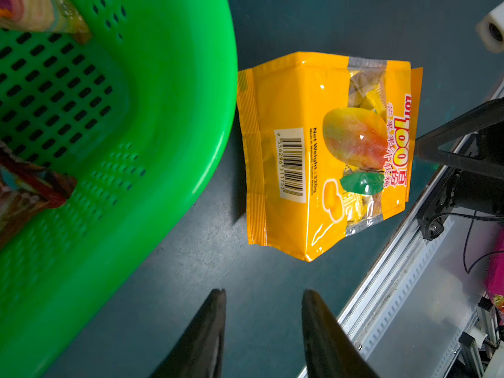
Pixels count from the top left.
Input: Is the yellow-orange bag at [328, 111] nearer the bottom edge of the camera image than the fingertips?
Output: no
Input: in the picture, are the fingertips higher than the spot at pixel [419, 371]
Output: yes
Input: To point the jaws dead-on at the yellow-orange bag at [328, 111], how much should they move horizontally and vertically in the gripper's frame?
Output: right by 4.0 cm; up by 6.6 cm
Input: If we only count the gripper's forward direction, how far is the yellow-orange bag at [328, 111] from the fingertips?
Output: 7.7 cm
